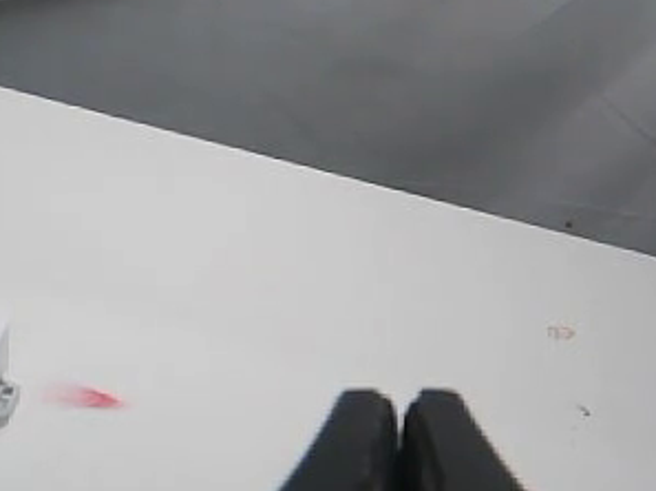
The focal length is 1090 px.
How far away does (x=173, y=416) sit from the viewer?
1.534 feet

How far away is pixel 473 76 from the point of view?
0.952m

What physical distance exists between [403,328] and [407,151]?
0.441 m

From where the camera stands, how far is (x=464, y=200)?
1.002 meters

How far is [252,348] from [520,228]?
245mm

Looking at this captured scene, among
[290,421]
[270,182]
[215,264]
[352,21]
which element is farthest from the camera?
[352,21]

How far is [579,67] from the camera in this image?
0.939 metres

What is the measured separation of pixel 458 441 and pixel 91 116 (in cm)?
65.5

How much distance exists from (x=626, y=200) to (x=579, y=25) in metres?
0.171

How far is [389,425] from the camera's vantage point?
10.7cm

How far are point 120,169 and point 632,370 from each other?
322mm

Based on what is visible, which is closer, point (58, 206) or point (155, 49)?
point (58, 206)

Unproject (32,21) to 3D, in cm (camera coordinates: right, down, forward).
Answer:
(-25.8, -19.7, 96.8)

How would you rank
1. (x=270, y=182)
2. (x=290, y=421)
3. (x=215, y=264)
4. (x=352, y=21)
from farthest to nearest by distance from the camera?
(x=352, y=21) → (x=270, y=182) → (x=215, y=264) → (x=290, y=421)

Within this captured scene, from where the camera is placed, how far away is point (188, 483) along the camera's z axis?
43.3 cm

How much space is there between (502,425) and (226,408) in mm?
129

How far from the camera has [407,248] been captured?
2.116 feet

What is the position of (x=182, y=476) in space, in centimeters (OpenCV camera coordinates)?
(-5.7, 9.1, 43.6)

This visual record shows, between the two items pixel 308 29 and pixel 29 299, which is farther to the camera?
pixel 308 29

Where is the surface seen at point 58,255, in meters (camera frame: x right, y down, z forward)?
(-0.137, 0.005, 0.565)

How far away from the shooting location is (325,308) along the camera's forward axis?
0.569 meters

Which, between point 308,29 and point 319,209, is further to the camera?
point 308,29

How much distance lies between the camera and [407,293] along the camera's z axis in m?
0.600
